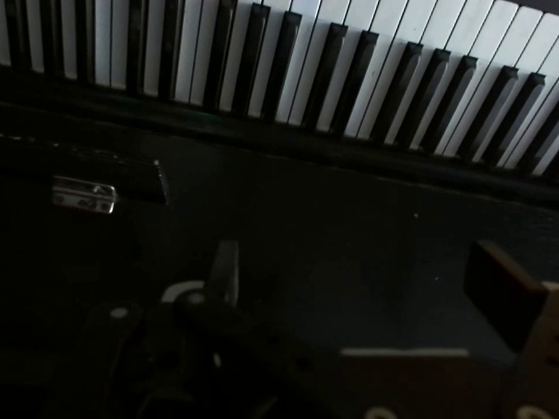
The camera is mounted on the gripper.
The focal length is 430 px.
- Judging by depth only, is pixel (533,267) nearer to the viewer than pixel (161,184)?
- no
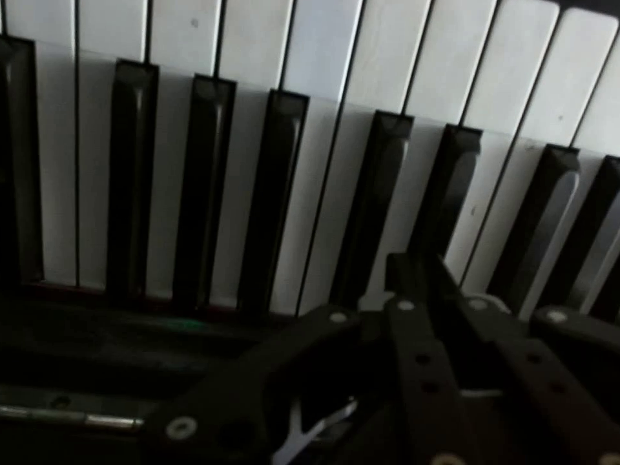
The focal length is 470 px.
- Judging by depth only, is pixel (458,436) nearer to the viewer than pixel (31,215)?
- yes
